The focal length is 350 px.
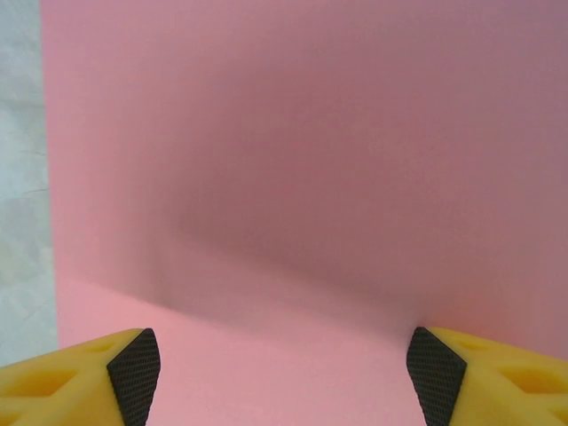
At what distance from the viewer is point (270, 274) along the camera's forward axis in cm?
9.5

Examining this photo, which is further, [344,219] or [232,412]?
[232,412]

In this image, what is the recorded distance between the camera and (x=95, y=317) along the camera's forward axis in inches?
4.44

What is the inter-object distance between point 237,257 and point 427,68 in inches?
2.56

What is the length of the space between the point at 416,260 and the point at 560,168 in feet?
0.118

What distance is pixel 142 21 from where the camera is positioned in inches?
3.36

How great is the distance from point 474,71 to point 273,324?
0.260 feet

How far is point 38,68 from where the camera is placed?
0.095 meters

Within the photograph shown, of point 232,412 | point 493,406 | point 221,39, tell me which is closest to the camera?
point 493,406

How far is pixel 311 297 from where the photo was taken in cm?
9.4

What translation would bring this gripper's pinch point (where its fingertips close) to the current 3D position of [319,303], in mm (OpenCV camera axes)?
(9, -11, 1)

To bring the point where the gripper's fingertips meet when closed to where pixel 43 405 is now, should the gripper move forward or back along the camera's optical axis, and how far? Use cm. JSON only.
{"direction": "back", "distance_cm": 3.4}

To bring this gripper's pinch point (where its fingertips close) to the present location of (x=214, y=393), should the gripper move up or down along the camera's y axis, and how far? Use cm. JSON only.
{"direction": "down", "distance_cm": 2.2}

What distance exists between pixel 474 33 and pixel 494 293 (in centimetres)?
5.9

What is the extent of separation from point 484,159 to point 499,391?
0.047 metres

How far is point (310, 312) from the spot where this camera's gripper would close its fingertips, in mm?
11

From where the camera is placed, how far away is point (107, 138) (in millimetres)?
95

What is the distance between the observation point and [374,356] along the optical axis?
95 millimetres

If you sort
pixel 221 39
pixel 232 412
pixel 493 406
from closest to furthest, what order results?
pixel 493 406
pixel 221 39
pixel 232 412

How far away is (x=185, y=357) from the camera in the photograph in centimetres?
10.9

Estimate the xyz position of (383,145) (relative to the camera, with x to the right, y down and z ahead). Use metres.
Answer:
(0.024, -0.016, 0.081)

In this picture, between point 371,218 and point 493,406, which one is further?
point 371,218

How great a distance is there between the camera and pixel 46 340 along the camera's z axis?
120mm

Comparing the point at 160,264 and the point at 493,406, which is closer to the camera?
the point at 493,406

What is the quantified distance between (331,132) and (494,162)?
0.121 ft

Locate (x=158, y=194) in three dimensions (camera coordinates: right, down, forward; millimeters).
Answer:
(-34, -5, 97)

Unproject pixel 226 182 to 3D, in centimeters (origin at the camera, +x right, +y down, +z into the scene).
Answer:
(-1.4, -0.8, 9.1)
